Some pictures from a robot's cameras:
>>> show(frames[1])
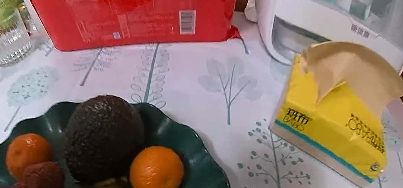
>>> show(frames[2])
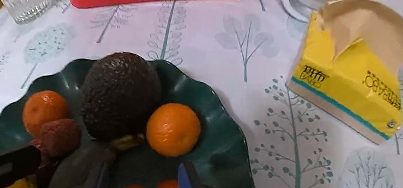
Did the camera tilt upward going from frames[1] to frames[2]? No.
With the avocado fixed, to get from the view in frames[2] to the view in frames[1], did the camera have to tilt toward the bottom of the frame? No.
